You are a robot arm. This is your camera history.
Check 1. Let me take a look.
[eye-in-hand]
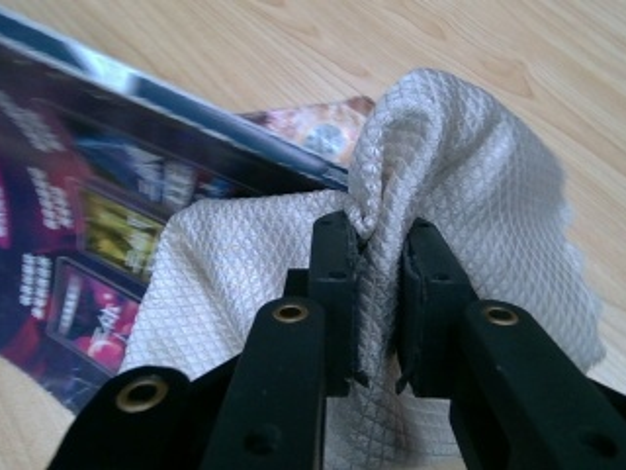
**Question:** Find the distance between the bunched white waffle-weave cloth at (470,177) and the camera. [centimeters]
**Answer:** Approx. 11.9 centimeters.

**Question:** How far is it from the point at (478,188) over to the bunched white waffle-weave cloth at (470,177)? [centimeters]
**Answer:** Approx. 0.4 centimeters.

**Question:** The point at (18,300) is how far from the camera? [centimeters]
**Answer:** Approx. 20.6 centimeters.

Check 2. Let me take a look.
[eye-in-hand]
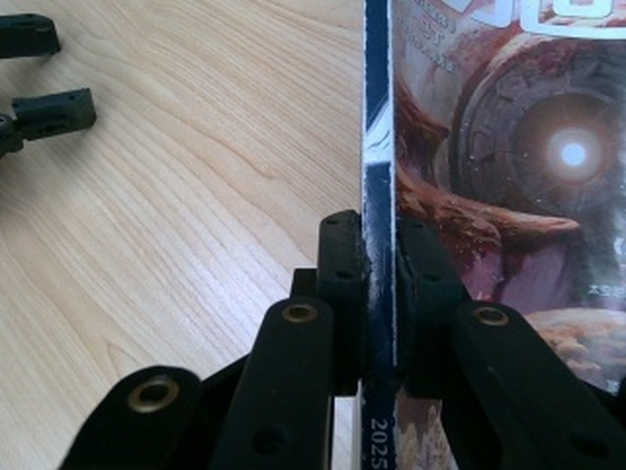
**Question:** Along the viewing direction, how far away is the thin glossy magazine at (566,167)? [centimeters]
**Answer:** Approx. 17.1 centimeters.

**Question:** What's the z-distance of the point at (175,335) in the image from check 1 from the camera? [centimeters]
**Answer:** Approx. 11.9 centimeters.

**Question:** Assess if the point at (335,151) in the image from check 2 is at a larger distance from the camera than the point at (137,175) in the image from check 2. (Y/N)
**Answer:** N.

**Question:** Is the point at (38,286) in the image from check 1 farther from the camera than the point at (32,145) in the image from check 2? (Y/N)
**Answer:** N.

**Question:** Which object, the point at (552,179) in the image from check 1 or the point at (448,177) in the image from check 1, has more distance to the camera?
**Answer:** The point at (552,179) in the image from check 1.

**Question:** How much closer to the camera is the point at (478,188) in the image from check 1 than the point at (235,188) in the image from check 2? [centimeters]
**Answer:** 10.7 centimeters.

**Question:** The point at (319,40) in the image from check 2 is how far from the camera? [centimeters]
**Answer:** Approx. 22.1 centimeters.

